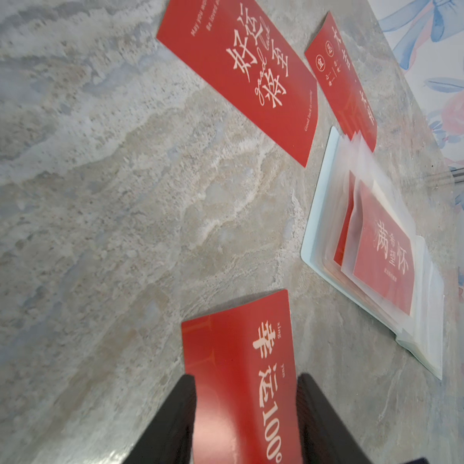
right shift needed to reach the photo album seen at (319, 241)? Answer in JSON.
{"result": true}
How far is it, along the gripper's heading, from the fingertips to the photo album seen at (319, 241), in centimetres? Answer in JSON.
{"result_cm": 13.7}
